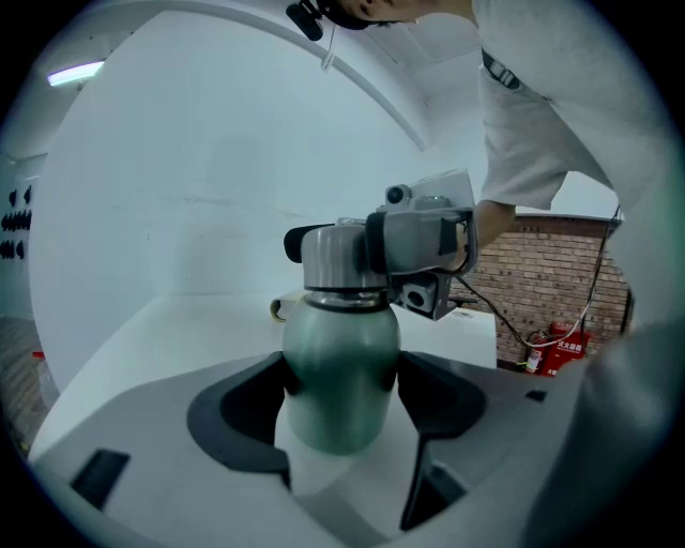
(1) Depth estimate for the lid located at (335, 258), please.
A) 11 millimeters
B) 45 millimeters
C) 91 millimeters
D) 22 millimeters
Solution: C) 91 millimeters
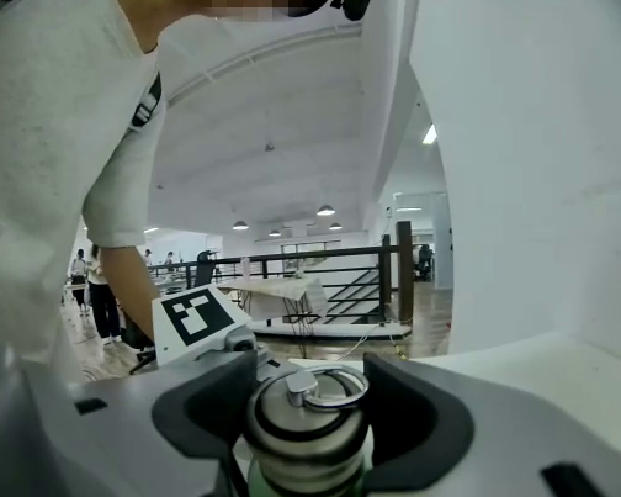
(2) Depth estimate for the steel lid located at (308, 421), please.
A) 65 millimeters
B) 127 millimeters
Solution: A) 65 millimeters
